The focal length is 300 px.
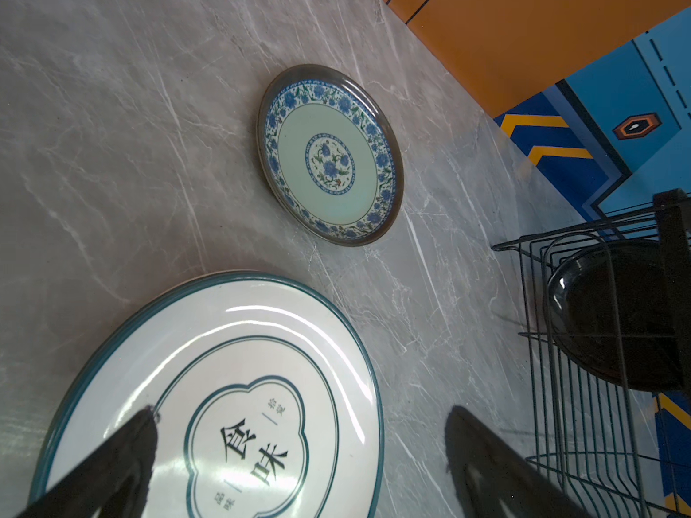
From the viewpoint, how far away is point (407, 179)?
335mm

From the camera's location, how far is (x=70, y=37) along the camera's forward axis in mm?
160

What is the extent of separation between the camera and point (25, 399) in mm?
126

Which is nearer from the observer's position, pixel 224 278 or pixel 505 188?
pixel 224 278

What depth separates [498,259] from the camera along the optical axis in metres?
0.419

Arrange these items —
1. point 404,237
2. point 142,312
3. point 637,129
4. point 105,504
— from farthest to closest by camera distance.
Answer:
1. point 637,129
2. point 404,237
3. point 142,312
4. point 105,504

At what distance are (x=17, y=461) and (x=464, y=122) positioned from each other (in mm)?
512

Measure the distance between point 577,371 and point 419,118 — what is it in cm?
41.9

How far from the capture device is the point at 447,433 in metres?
0.105

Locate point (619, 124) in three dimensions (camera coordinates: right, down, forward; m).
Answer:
(0.389, -0.182, 0.490)

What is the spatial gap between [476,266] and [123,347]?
0.368 meters

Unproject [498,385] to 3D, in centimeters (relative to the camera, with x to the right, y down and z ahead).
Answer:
(17.0, 13.4, 37.0)

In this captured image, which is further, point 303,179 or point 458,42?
point 458,42

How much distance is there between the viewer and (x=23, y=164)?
138mm

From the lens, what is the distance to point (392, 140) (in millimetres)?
303

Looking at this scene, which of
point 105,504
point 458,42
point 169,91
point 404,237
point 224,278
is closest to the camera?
point 105,504

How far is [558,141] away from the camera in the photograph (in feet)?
1.746

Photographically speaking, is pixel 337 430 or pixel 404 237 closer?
pixel 337 430

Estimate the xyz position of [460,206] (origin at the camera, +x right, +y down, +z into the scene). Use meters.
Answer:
(0.137, -0.061, 0.388)

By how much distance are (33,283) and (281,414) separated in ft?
0.495

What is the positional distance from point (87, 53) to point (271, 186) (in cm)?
13.7

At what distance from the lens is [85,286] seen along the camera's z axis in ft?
0.484

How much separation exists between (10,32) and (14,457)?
0.701ft
